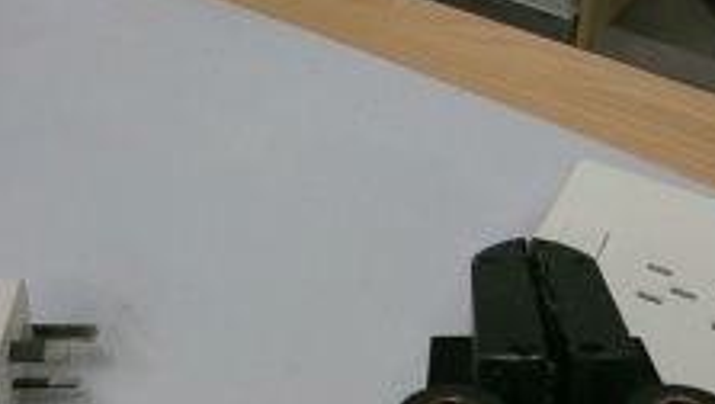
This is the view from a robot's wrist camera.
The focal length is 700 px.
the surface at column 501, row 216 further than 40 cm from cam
no

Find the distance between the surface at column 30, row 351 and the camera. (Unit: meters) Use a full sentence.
The surface at column 30, row 351 sits 0.215 m from the camera.

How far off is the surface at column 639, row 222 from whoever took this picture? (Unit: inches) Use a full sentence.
From the viewpoint of this photo, the surface at column 639, row 222 is 8.9 in away.

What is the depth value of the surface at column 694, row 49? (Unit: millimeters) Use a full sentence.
The depth of the surface at column 694, row 49 is 1489 mm.

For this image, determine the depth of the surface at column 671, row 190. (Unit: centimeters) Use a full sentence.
Relative to the camera, the surface at column 671, row 190 sits at a depth of 23.6 cm.

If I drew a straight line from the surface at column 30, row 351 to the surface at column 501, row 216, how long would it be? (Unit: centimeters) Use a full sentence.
The distance of the surface at column 30, row 351 from the surface at column 501, row 216 is about 16.4 cm.

